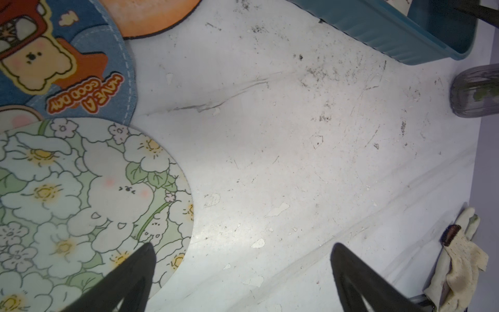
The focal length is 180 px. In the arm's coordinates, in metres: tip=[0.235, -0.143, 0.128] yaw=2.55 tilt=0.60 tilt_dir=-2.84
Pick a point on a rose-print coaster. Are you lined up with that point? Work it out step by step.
Rose-print coaster: at (96, 191)
Where the gripper would land if it went straight down: (208, 200)
Error right in the picture: about -0.101 m
Error up in the picture: about 0.019 m
Picture right, in the arm's axes = (cos(yaw), sin(yaw)) = (cos(2.55), sin(2.55)) = (-0.830, 0.558)
Picture up, in the arm's axes = (-sin(yaw), cos(yaw)) = (-0.558, -0.830)
Move = error right * picture right + error up * picture up = -0.101 * (-0.830, 0.558) + 0.019 * (-0.558, -0.830) = (0.073, -0.072) m
Target = tip + move = (0.235, -0.143) + (0.073, -0.072) = (0.308, -0.215) m
Distance to move = sqrt(0.073^2 + (-0.072)^2) = 0.103 m
Lined up (within 0.02 m)? 0.103 >= 0.02, so no
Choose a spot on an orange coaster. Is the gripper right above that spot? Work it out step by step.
Orange coaster: at (143, 18)
Where the gripper would land if it went straight down: (208, 200)
Error right in the picture: about -0.061 m
Error up in the picture: about 0.165 m
Picture right, in the arm's axes = (cos(yaw), sin(yaw)) = (cos(2.55), sin(2.55)) = (-0.830, 0.558)
Picture up, in the arm's axes = (-sin(yaw), cos(yaw)) = (-0.558, -0.830)
Move = error right * picture right + error up * picture up = -0.061 * (-0.830, 0.558) + 0.165 * (-0.558, -0.830) = (-0.041, -0.171) m
Target = tip + move = (0.235, -0.143) + (-0.041, -0.171) = (0.194, -0.314) m
Distance to move = sqrt((-0.041)^2 + (-0.171)^2) = 0.176 m
Lined up (within 0.02 m)? 0.176 >= 0.02, so no
